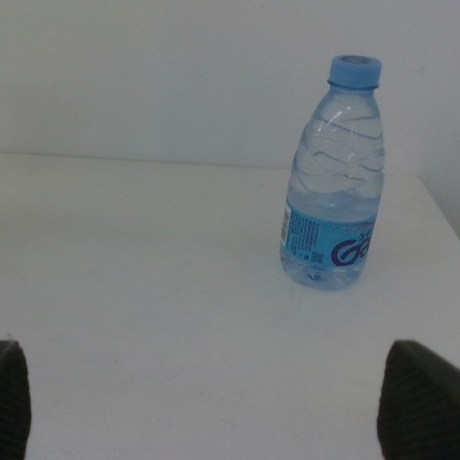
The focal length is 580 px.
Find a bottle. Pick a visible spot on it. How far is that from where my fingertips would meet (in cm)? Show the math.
Where the fingertips would meet: at (207, 382), depth ≈ 11.9 cm
Bottle: at (335, 183), depth ≈ 38.6 cm
Forward = object depth - fingertip depth = 38.6 - 11.9 = 26.7 cm
Right of the fingertips ≈ 10.0 cm
Down from the fingertips ≈ -6.2 cm
Total distance = √(forward² + right² + down²) = √(26.7² + 10.0² + (-6.2)²) = 29.2 cm
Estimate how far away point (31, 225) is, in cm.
50.2
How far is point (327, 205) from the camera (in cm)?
39.4
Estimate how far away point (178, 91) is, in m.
0.598
